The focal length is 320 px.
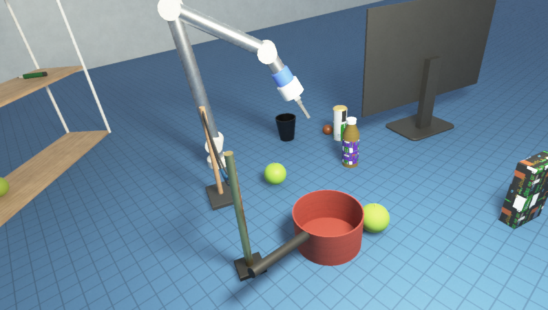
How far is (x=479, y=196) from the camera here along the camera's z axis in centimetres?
89.7

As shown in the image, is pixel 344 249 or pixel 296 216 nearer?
pixel 344 249

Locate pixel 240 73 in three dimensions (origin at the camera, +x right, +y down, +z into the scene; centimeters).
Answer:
(-23.2, -56.9, 221.4)

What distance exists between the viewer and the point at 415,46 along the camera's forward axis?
1.094 metres

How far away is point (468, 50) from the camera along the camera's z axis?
1209 mm

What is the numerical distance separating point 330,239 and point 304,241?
0.058 meters

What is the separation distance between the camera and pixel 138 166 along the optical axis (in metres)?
1.226

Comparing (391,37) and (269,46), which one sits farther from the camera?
(391,37)

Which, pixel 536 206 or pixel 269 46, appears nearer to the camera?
pixel 536 206

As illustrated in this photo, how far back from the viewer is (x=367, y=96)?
1.101 m

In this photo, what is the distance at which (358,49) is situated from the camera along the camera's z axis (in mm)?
2486

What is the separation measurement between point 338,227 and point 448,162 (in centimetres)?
49.0

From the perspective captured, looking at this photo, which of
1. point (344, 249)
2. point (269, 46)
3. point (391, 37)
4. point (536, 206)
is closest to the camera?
point (344, 249)

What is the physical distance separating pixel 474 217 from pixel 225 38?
0.849m

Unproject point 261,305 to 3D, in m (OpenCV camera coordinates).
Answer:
(-0.027, 0.318, 0.669)

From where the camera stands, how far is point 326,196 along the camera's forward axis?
0.840 meters

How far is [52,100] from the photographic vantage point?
1466mm

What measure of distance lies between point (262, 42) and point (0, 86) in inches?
39.70

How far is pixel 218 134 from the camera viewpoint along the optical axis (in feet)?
3.674

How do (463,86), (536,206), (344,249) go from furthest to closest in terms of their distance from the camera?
(463,86) → (536,206) → (344,249)

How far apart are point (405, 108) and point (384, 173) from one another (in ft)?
1.833

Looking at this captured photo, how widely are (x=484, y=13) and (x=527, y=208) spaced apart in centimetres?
77.7

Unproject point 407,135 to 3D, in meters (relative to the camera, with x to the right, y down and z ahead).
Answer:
(0.509, -0.073, 1.213)
